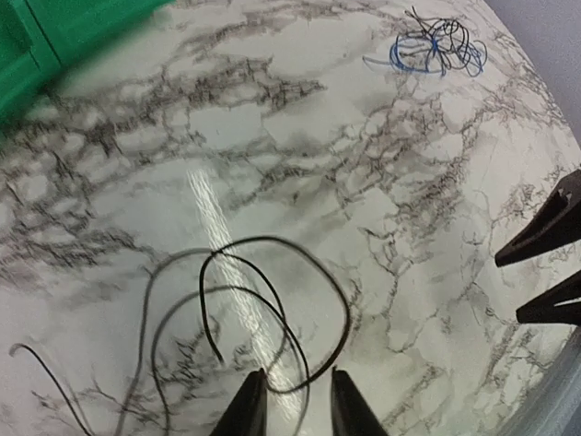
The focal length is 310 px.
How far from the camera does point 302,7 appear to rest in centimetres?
29.3

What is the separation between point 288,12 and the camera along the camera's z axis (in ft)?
0.937

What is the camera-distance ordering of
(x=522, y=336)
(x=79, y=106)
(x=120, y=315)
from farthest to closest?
(x=522, y=336) → (x=79, y=106) → (x=120, y=315)

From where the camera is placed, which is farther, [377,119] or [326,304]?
[377,119]

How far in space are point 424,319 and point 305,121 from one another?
0.189 metres

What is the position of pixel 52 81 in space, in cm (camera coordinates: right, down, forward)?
(-20.6, -11.9, 19.8)

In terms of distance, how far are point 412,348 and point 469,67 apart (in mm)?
378

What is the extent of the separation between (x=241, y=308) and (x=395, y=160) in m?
0.179

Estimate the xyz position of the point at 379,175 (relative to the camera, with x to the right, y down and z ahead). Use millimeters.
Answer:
(75, -36, 252)

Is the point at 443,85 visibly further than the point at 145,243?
Yes

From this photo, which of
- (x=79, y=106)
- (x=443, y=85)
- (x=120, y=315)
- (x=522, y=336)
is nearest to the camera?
(x=120, y=315)

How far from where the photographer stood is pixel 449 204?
26.6 centimetres

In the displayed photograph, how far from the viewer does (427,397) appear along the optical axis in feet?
0.683

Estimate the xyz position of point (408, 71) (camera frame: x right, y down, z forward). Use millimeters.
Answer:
(132, -165, 307)

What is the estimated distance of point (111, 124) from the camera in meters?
0.204

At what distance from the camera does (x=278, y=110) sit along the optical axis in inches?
9.60

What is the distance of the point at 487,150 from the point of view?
0.309m

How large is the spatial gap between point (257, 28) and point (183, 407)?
1.069ft

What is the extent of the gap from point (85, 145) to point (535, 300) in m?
0.344

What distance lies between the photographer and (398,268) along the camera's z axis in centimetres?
23.2

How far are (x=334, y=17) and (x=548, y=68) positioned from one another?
0.557 metres

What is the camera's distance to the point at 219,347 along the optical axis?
0.183 m

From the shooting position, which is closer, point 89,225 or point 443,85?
point 89,225
